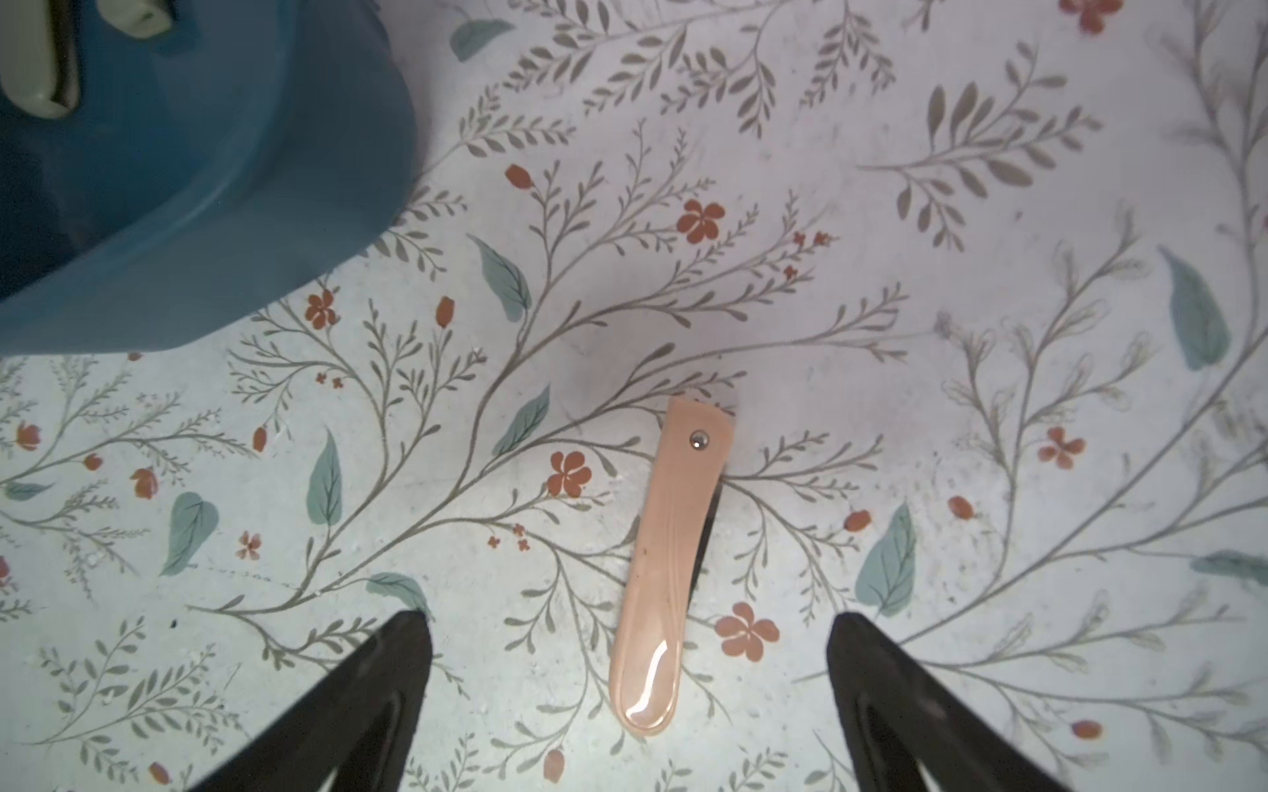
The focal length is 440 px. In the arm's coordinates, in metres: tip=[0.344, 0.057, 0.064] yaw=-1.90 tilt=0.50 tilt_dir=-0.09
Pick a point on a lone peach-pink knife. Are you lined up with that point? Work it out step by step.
Lone peach-pink knife: pixel (676, 548)
Where the gripper would land: (648, 565)
Gap right in the picture ≈ 0.009 m
Gap up in the picture ≈ 0.005 m
Picture right, in the arm's axes = (cos(yaw), sin(yaw)) = (cos(-1.90), sin(-1.90)) = (-0.323, -0.946)
Picture up, in the arm's axes = (-sin(yaw), cos(yaw)) = (0.946, -0.323)
Move = gap right * picture right + gap up * picture up = 0.009 * (-0.323, -0.946) + 0.005 * (0.946, -0.323) = (0.002, -0.010) m
New position = tip + move = (0.344, 0.057) + (0.002, -0.010) = (0.346, 0.047) m
Distance to move = sqrt(0.002^2 + (-0.010)^2) = 0.010 m
Lined up (within 0.02 m)? 0.010 < 0.02, so yes
